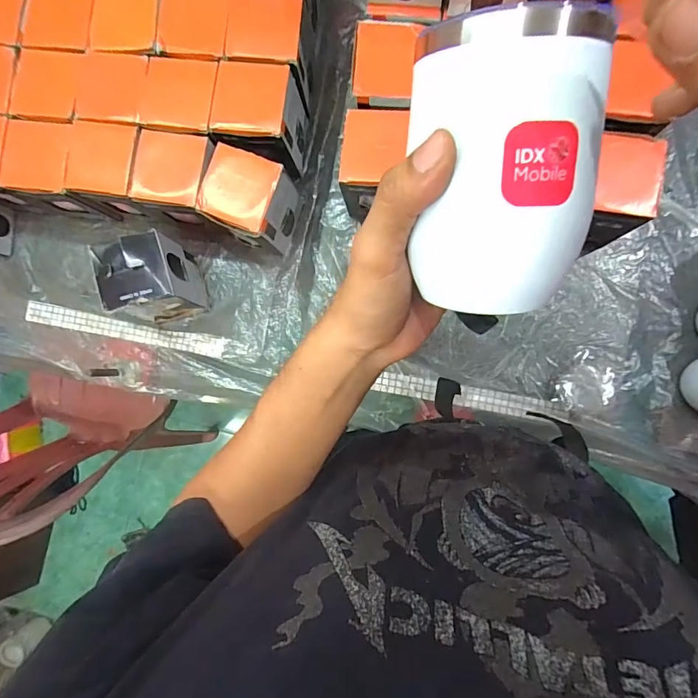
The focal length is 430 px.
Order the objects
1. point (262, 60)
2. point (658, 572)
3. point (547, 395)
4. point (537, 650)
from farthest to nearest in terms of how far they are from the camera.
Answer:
point (547, 395)
point (262, 60)
point (658, 572)
point (537, 650)

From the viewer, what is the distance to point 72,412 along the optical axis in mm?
1156

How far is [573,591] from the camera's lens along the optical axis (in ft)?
0.74

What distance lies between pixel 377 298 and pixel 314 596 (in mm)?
144

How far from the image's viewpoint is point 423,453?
337mm

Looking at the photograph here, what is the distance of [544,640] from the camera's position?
0.20 metres

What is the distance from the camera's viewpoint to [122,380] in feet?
2.22

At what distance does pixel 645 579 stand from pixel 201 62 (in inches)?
26.32

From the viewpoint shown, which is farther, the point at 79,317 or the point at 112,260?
the point at 79,317

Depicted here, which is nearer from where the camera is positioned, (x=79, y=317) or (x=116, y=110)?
(x=116, y=110)

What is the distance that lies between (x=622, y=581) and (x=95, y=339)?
705 mm

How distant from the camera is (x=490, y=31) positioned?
0.544 ft

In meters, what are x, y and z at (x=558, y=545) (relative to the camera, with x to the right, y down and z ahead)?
(0.132, 0.124, 0.270)

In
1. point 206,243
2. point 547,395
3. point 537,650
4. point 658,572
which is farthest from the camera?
point 206,243

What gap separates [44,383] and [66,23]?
34.99 inches

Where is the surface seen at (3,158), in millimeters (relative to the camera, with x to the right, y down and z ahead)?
(-443, -244, 549)

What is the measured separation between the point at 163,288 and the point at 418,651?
19.06 inches

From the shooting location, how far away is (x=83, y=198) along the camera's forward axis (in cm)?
58.5

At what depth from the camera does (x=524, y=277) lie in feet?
0.58

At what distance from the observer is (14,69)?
55.6 cm

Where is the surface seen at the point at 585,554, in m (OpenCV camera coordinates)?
(0.145, 0.126, 0.263)

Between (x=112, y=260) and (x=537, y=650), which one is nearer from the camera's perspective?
(x=537, y=650)

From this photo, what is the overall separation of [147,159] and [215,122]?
0.317ft
